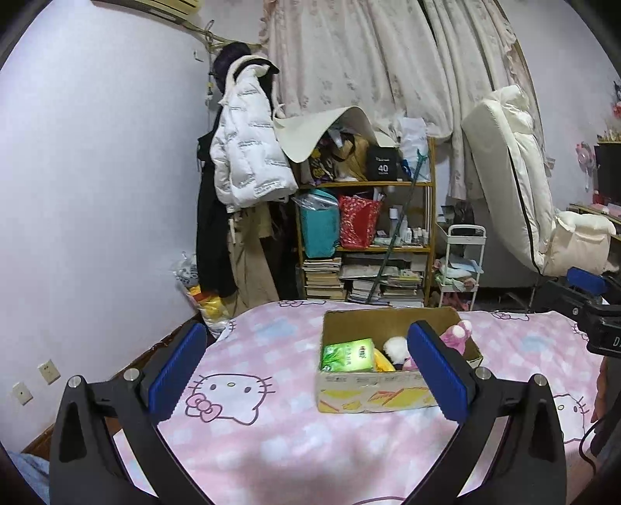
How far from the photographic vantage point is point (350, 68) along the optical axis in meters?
1.135

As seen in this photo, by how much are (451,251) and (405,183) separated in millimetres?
468

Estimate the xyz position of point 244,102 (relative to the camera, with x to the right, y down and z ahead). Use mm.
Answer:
(-282, -678, 901)

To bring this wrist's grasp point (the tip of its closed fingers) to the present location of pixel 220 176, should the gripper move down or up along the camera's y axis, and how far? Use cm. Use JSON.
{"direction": "up", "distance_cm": 36.5}

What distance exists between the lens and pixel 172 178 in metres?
1.076

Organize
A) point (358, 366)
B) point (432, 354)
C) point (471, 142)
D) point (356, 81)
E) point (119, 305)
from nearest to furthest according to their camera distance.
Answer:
point (432, 354) < point (358, 366) < point (119, 305) < point (471, 142) < point (356, 81)

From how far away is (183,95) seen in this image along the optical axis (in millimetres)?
1034

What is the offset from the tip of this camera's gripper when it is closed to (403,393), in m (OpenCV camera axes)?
(0.138, 0.166, 0.152)

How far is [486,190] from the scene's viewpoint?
36.32 inches

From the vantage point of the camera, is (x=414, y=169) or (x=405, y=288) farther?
(x=405, y=288)

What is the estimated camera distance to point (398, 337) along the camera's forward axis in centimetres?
40.4

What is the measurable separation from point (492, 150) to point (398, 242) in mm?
658

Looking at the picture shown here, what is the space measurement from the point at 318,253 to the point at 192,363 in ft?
3.667

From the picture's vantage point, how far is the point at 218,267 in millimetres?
1101

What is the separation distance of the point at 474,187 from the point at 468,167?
0.113m

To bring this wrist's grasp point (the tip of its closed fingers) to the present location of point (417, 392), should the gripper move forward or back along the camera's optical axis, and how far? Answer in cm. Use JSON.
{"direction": "forward", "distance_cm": 15.0}

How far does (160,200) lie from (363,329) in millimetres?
1107

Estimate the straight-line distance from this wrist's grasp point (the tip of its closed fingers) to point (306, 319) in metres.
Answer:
0.493

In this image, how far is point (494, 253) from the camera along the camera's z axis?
118.0cm

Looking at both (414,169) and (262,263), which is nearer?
(414,169)

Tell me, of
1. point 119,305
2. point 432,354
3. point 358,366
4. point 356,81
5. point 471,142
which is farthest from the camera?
point 356,81

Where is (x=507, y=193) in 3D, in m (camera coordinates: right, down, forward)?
(0.805, -0.241, 0.689)

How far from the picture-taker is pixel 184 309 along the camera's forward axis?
47.04 inches

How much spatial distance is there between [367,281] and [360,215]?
34.8 cm

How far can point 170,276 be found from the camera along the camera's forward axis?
1.101 m

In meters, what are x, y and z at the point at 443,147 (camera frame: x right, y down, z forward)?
(0.774, -0.603, 1.111)

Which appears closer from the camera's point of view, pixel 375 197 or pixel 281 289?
pixel 375 197
